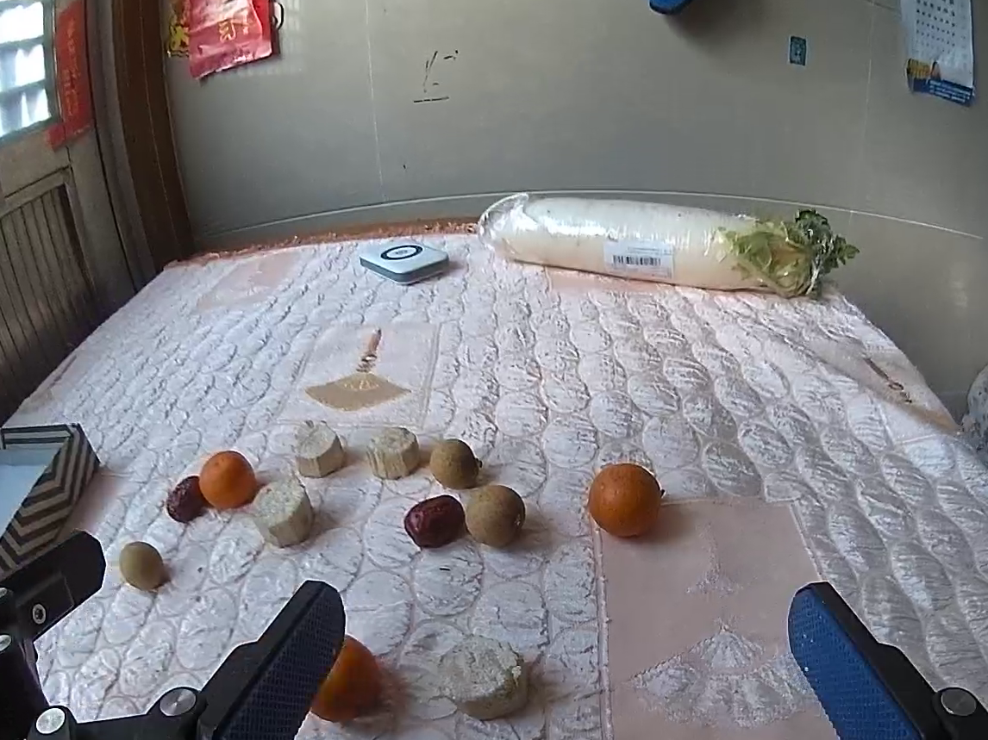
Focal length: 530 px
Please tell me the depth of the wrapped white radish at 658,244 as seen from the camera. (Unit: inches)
I'd estimate 16.7 inches.
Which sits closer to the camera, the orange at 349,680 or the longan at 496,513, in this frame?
The orange is the nearer one.
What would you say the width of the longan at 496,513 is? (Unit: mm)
Best guess: 26 millimetres.
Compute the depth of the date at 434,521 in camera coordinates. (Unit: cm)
The depth is 23.2 centimetres.
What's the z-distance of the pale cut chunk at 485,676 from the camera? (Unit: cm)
I'd say 17.2 centimetres.
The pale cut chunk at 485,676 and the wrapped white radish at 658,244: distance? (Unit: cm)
Roughly 37.0 centimetres in a straight line.
